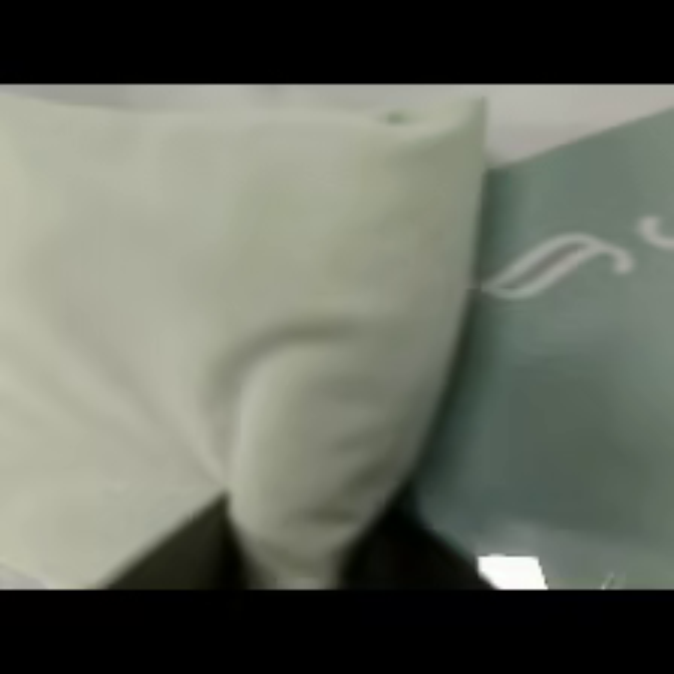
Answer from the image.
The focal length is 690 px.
the surface at [543, 130] depth (centimetres) ... 11.3
straight-line distance the surface at [582, 124] to the surface at [552, 124] (centimetres) ... 0.5
the surface at [582, 124] z-depth (centimetres) ... 11.0
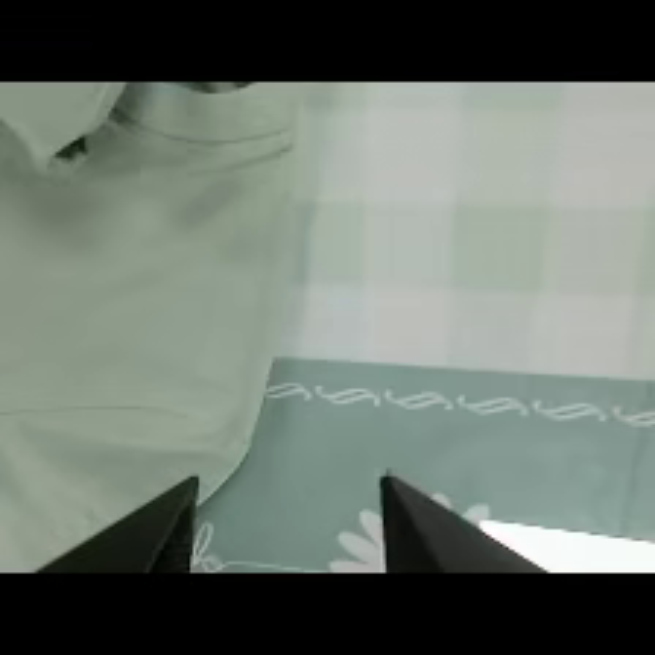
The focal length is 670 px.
the surface at [229, 223] depth (centimetres) ... 32.2
straight-line distance the surface at [21, 188] to the surface at [328, 273] (centimetres) ... 15.7
the surface at [285, 247] z-depth (centimetres) ... 32.3
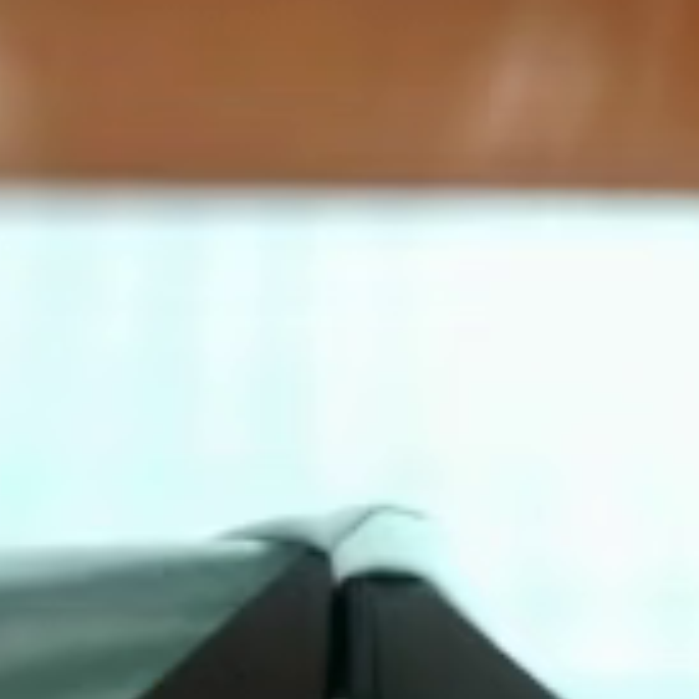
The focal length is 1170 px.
the surface at [528, 109] depth (centimetres) ... 84.5
straight-line distance the surface at [415, 385] to the surface at [303, 298] (centimetres) ... 10.2
the surface at [579, 68] z-depth (centimetres) ... 82.1
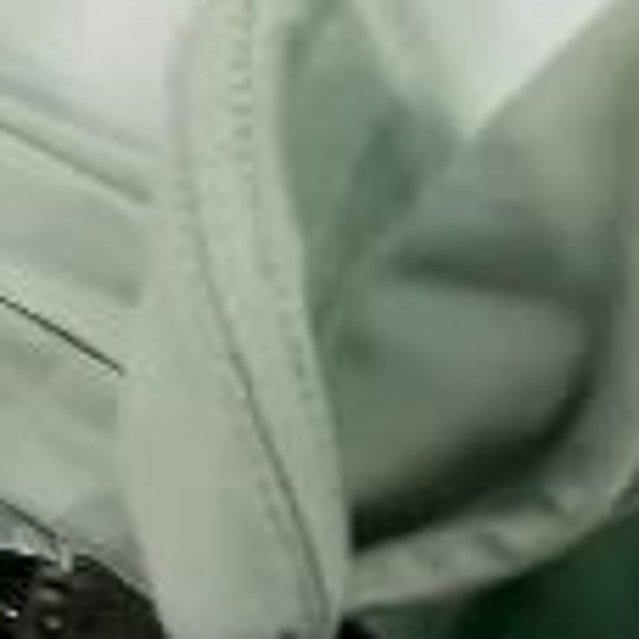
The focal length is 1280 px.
the surface at [580, 19] depth (centimetres) ... 41.4
straight-line distance the surface at [53, 266] to the surface at [30, 361] (centimetres) ... 3.8
the surface at [30, 361] z-depth (centimetres) ... 48.6
